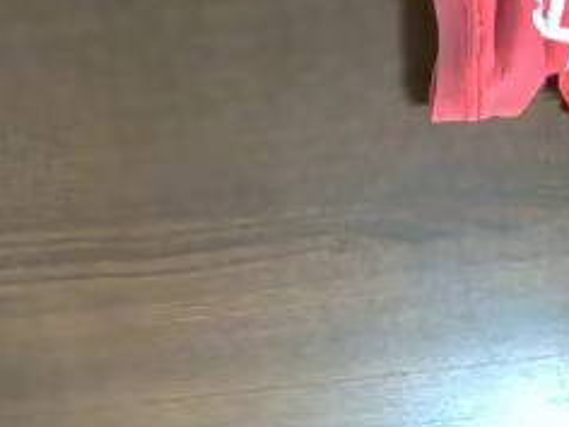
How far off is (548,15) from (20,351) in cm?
32.7

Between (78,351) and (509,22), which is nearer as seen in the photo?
(509,22)

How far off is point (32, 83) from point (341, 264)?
19.7 centimetres

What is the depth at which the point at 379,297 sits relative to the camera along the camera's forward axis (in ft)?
1.457

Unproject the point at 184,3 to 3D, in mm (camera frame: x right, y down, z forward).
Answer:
(-55, -114, 428)

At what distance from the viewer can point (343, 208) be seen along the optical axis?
440mm

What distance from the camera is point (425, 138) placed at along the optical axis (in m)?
0.444

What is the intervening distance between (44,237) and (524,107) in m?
0.266

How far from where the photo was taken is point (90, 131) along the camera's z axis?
1.393ft

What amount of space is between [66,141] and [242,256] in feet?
0.380

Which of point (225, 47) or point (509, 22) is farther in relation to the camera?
point (225, 47)

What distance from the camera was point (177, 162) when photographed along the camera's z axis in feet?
1.411

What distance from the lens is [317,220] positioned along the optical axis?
43.9cm

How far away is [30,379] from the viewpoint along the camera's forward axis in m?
0.426

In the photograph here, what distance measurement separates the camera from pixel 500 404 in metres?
0.453

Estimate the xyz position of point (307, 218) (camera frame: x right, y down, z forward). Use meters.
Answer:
(0.011, 0.003, 0.439)

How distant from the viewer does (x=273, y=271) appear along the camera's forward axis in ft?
1.436

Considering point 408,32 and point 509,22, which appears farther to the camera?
point 408,32

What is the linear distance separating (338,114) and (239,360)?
147 mm

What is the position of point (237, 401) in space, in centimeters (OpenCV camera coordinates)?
(-2.7, 10.6, 43.8)
